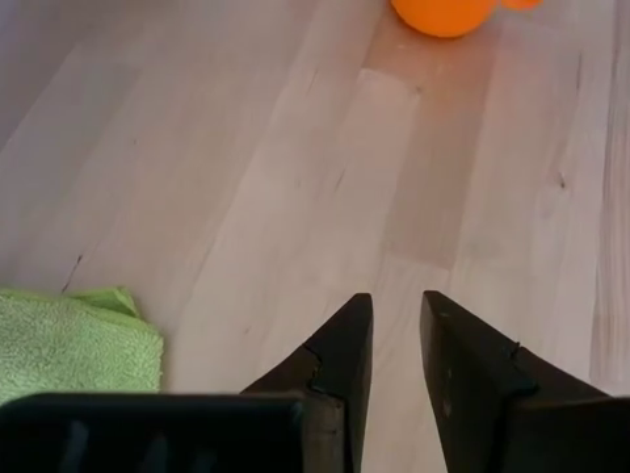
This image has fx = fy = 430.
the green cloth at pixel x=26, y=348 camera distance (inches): 8.0
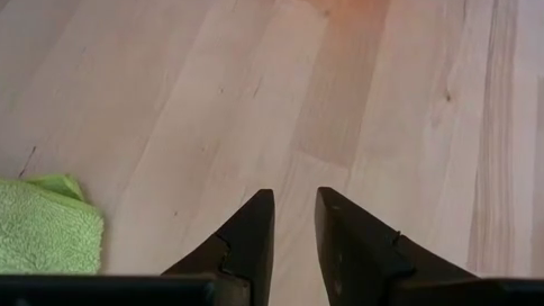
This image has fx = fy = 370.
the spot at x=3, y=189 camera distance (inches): 7.9
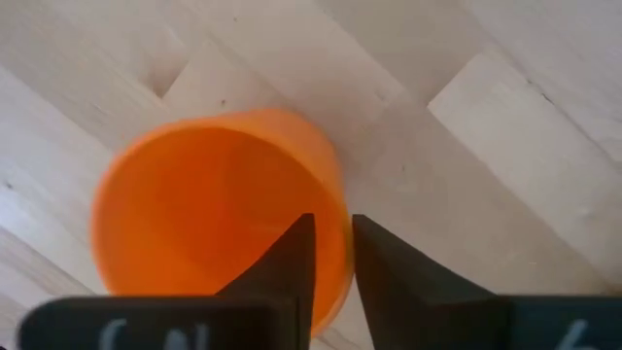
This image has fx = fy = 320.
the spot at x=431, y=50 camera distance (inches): 7.2
